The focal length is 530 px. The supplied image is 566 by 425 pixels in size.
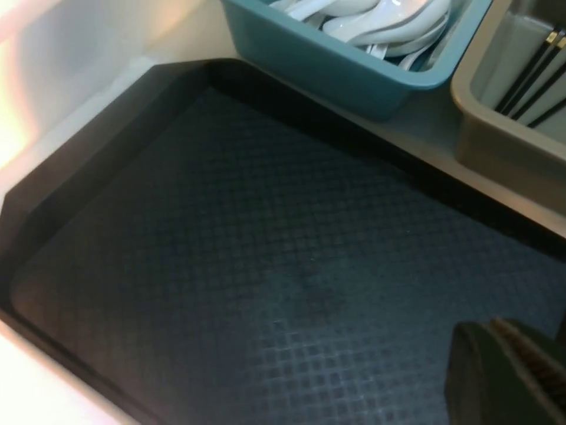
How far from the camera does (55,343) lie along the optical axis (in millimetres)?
371

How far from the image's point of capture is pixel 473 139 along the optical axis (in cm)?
43.6

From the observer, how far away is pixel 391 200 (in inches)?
17.97

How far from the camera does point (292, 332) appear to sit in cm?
39.0

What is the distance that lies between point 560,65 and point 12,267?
0.549 m

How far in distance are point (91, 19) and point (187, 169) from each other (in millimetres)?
137

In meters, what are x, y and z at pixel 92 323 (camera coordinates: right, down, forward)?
(-0.134, 0.078, 0.381)

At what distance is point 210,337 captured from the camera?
0.383 metres

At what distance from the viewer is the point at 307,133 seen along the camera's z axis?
0.485m

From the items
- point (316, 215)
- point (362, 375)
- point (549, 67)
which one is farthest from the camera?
point (549, 67)

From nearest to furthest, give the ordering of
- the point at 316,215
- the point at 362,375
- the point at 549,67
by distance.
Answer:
the point at 362,375
the point at 316,215
the point at 549,67

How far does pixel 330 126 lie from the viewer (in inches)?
19.23

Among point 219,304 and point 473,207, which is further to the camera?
point 473,207

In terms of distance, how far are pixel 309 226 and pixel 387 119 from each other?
13.4 centimetres

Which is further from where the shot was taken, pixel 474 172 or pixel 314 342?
pixel 474 172

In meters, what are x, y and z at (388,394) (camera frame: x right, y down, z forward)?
(0.074, 0.128, 0.373)

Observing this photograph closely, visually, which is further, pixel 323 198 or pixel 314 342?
pixel 323 198

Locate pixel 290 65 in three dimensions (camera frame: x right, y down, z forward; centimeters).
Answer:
(0.7, -13.1, 47.9)

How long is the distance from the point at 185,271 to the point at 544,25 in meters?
0.478

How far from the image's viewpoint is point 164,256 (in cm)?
41.2

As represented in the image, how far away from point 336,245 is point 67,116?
258 mm

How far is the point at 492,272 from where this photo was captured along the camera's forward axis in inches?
16.89

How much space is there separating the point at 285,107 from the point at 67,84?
186mm
